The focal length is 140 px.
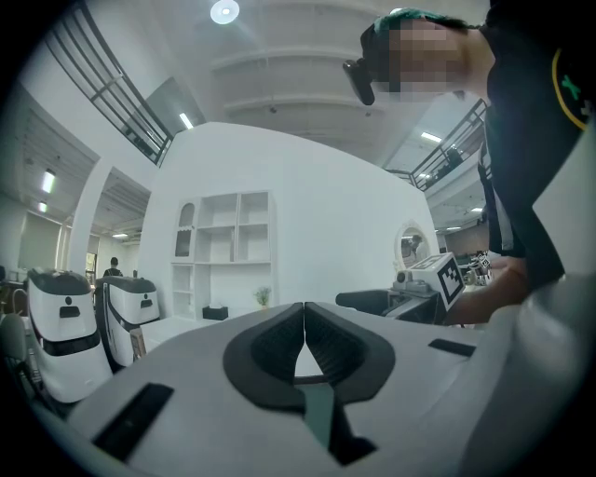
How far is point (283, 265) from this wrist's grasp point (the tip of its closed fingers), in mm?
1229

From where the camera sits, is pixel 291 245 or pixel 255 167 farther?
pixel 255 167

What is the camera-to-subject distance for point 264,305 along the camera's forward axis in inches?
44.34

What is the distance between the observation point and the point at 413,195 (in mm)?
1556

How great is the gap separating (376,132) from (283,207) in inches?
196.84

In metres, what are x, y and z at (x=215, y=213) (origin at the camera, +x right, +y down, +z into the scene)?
(-0.931, -0.259, 1.431)

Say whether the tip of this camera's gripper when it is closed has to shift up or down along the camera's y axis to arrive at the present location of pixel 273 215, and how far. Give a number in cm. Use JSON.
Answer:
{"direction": "up", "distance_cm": 25.1}

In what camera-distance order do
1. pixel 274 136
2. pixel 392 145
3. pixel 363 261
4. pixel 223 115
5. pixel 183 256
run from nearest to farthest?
pixel 183 256
pixel 363 261
pixel 274 136
pixel 223 115
pixel 392 145

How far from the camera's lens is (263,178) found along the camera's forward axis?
1.53m

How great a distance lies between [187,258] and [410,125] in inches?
264.47

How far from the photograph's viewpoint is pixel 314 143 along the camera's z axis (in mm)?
1699

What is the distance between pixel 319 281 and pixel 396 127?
18.858ft

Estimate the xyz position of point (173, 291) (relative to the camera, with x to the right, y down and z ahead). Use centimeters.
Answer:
(-115.5, 50.3, 99.6)

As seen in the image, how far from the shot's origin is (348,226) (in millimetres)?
1422

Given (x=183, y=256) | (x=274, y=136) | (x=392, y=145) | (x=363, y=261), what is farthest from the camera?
(x=392, y=145)

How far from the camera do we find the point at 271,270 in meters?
1.07

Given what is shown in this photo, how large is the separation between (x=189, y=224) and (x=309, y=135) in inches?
188.28

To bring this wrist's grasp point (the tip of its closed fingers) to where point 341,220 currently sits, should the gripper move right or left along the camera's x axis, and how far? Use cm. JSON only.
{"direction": "right", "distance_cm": 43.9}

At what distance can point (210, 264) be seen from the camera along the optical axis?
1085 millimetres

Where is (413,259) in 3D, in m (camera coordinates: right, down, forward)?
(1.288, 0.254, 1.307)

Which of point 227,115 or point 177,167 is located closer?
point 177,167

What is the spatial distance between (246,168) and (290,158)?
0.55 m

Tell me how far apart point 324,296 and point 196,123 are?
5013mm

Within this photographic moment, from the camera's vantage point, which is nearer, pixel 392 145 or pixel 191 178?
pixel 191 178

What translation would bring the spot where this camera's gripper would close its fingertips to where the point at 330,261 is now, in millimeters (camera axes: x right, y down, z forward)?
(296, 184, 1223)

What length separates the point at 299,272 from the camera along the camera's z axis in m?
1.30

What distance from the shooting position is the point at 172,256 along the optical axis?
1.06m
